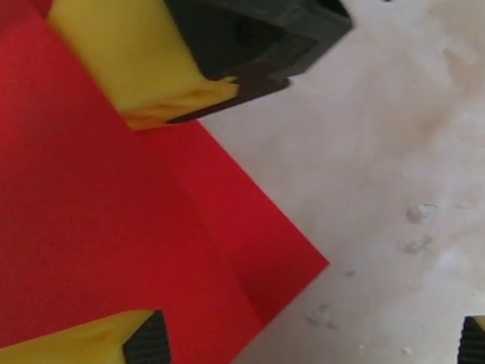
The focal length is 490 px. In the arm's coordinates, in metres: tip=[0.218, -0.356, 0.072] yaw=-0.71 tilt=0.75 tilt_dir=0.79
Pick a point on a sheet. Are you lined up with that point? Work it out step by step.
Sheet: pixel (56, 217)
Where the gripper would land, going straight down: (299, 326)
Offset right in the image ≈ -0.065 m
Offset up in the image ≈ 0.027 m
Image right, in the arm's axes = (cos(yaw), sin(yaw)) = (cos(-0.71), sin(-0.71)) = (0.758, -0.652)
Image up, in the arm's axes = (-sin(yaw), cos(yaw)) = (0.652, 0.758)
Move = offset right * image right + offset up * image up = -0.065 * (0.758, -0.652) + 0.027 * (0.652, 0.758) = (-0.032, 0.063) m
New position = tip + move = (0.218, -0.356) + (-0.032, 0.063) = (0.186, -0.293) m
Distance to move = sqrt((-0.032)^2 + 0.063^2) = 0.071 m
Lined up (within 0.02 m)? 0.071 >= 0.02, so no
